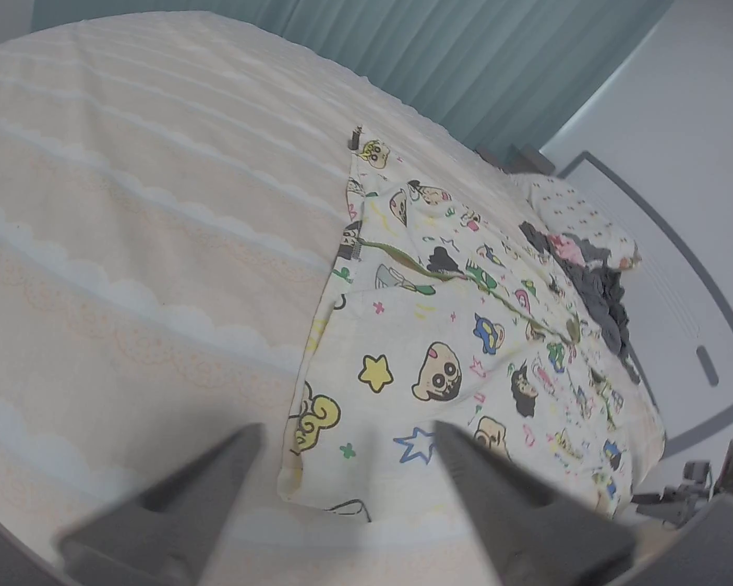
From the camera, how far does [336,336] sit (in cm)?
15.5

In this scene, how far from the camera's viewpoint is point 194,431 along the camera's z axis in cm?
9.0

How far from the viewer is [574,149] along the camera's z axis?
1.306m

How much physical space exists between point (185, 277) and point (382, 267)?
0.140 m

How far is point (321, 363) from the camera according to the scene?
14.1 cm

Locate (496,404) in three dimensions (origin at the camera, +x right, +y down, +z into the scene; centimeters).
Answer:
(10.5, 8.9, 19.8)

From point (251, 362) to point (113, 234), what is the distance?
10.7cm

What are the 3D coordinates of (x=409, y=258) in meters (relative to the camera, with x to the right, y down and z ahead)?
(0.038, -0.030, 0.235)

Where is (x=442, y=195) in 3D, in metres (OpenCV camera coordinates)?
(0.105, -0.132, 0.353)

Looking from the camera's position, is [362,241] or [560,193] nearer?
[362,241]

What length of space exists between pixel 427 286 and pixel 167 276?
16.9 cm

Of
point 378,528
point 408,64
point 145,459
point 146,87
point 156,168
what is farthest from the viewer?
point 408,64

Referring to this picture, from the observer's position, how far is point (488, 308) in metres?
0.267

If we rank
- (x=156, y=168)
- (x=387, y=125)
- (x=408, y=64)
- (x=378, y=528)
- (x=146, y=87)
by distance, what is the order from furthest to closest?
(x=408, y=64) > (x=387, y=125) > (x=146, y=87) > (x=156, y=168) > (x=378, y=528)

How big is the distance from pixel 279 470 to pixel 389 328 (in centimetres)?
10.6

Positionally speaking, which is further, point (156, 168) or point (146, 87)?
point (146, 87)

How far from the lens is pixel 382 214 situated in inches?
9.38

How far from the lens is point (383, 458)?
0.413 ft

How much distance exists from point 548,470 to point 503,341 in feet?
0.426

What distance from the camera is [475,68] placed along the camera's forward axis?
45.17 inches

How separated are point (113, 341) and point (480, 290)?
0.302 metres

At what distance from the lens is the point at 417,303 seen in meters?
0.187

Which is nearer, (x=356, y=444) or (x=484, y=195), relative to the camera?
(x=356, y=444)
